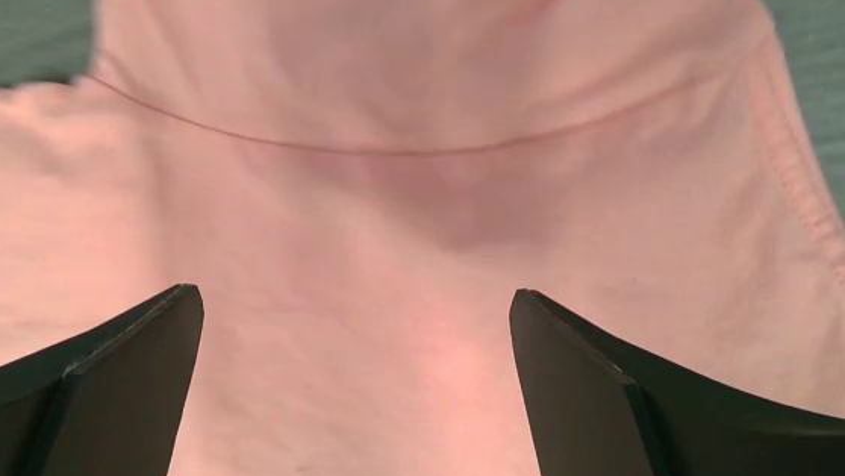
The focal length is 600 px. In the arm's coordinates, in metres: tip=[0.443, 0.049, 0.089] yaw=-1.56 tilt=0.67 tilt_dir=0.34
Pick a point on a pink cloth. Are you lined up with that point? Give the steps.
Pink cloth: at (385, 99)
Spot straight below the gripper: (401, 233)
Gap right in the picture ≈ -0.006 m
Gap up in the picture ≈ 0.047 m
Picture right, in the arm's axes = (cos(yaw), sin(yaw)) = (cos(-1.56), sin(-1.56)) = (0.011, -1.000)
Picture up, in the arm's axes = (-sin(yaw), cos(yaw)) = (1.000, 0.011)
Move = gap right · picture right + gap up · picture up = -0.006 · (0.011, -1.000) + 0.047 · (1.000, 0.011) = (0.047, 0.007) m
Target = tip + move = (0.443, 0.049) + (0.047, 0.007) = (0.490, 0.056) m
Length of the move = √(0.047² + 0.007²) = 0.048 m
Lined up (within 0.02 m)? 0.048 ≥ 0.02, so no
